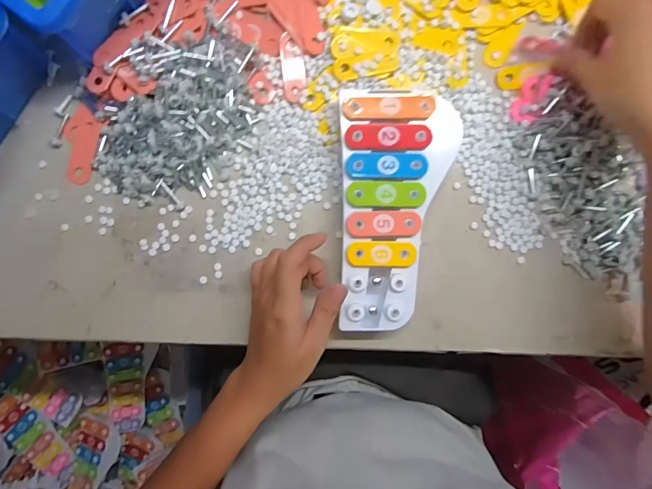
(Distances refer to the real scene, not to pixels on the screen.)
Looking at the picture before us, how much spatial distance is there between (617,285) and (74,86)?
0.594 metres

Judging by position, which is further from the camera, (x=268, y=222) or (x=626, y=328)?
(x=626, y=328)

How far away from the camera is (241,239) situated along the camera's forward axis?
38.4 centimetres

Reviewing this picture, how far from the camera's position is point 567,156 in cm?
40.7

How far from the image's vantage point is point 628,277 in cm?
42.6

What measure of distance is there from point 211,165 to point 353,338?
230mm

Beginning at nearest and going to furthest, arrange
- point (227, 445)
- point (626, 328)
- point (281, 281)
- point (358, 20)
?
point (281, 281) → point (227, 445) → point (358, 20) → point (626, 328)

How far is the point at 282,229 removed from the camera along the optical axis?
38.8cm

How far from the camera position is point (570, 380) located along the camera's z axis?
1.996 ft

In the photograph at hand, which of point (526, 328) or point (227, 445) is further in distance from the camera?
point (526, 328)

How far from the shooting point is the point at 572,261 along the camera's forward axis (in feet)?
1.387

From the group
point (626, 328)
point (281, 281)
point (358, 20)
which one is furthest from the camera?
point (626, 328)

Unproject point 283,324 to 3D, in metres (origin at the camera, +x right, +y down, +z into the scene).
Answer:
(-0.037, 0.067, 0.317)

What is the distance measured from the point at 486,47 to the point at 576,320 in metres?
0.299

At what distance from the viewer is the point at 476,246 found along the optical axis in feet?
1.361

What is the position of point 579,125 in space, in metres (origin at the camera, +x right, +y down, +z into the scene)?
(0.246, -0.116, 0.402)

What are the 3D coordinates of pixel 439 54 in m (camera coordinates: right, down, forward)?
(0.113, -0.192, 0.399)

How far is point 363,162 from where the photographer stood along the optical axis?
364 mm

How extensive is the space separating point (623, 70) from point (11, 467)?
1.191 metres

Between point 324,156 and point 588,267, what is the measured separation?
0.967 feet

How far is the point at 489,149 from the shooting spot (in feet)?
1.356

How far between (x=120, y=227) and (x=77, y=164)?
3.00 inches
